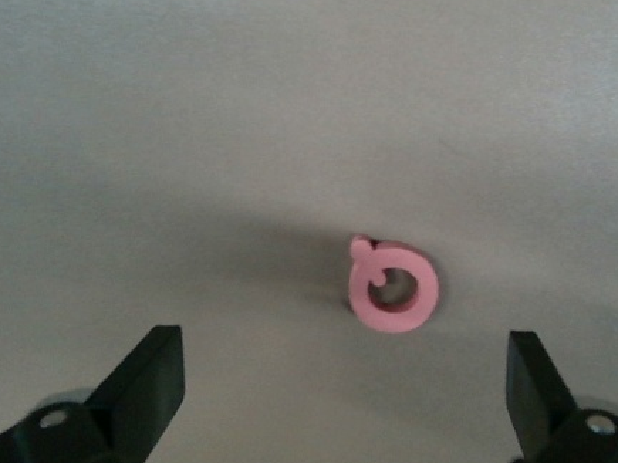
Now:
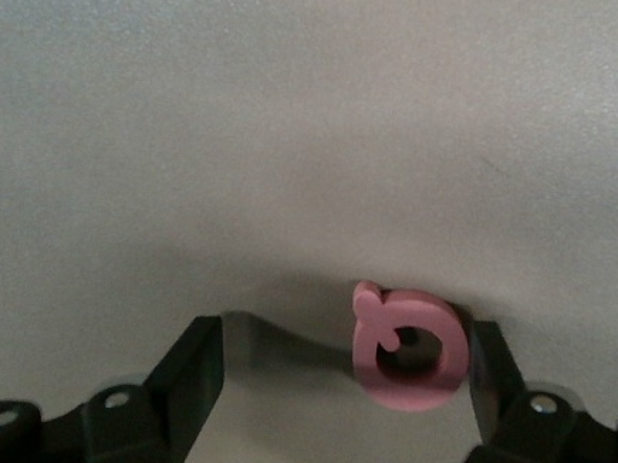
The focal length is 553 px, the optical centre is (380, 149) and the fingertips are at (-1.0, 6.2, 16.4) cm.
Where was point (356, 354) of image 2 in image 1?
[351, 289]
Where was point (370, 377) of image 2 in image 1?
[360, 305]
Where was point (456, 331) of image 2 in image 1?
[429, 272]
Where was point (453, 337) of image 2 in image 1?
[427, 276]
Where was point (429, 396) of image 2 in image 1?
[410, 321]
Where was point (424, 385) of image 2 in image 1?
[406, 313]
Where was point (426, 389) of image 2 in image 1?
[408, 316]
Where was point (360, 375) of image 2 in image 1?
[352, 302]
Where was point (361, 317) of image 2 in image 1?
[357, 260]
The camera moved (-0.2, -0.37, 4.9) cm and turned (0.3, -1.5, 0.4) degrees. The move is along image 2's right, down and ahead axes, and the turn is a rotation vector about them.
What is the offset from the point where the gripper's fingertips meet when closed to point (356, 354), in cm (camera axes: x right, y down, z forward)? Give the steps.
Match in image 1: (351, 289)
Lens distortion: small
Corrected for the turn = (351, 289) rotated by (-0.3, 1.5, -0.4) degrees = (366, 292)
Parallax in y = 292 − 354 = -62 px
Pixels from centre = 292 − 149 = 143 px
Depth = (focal length × move down − pixels from centre × move ahead) ÷ parallax = (553 × (-0.37) − 143 × 4.9) ÷ (-62) = (-204.61 − 700.7) ÷ (-62) = -905.31 ÷ (-62) = 14.6 cm
Right of the camera = (x − centre x) × depth ÷ focal length = (356 − 380) × 14.6 ÷ 553 = -0.6 cm
Down from the camera = (y − centre y) × depth ÷ focal length = (354 − 149) × 14.6 ÷ 553 = 5.4 cm
From the fingertips = (right, down, depth) − fingertips = (-0.6, 5.4, 14.6) − (-1.0, 6.2, 16.4) = (0.4, -0.8, -1.8) cm
Between the fingers? yes
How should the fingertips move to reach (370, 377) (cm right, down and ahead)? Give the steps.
Match in image 1: (360, 305)
Lens distortion: small
Corrected for the turn = (360, 305) rotated by (-0.3, 1.5, -0.4) degrees = (376, 308)
Parallax in y = 308 − 377 = -69 px
Pixels from centre = 308 − 149 = 159 px
Depth = (focal length × move down − pixels from centre × move ahead) ÷ parallax = (553 × (-0.37) − 159 × 4.9) ÷ (-69) = (-204.61 − 779.1) ÷ (-69) = -983.71 ÷ (-69) = 14.3 cm
Right of the camera = (x − centre x) × depth ÷ focal length = (370 − 380) × 14.3 ÷ 553 = -0.3 cm
Down from the camera = (y − centre y) × depth ÷ focal length = (377 − 149) × 14.3 ÷ 553 = 5.9 cm
From the fingertips = (right, down, depth) − fingertips = (-0.3, 5.9, 14.3) − (-1.0, 6.2, 16.4) = (0.7, -0.3, -2.1) cm
Between the fingers? yes
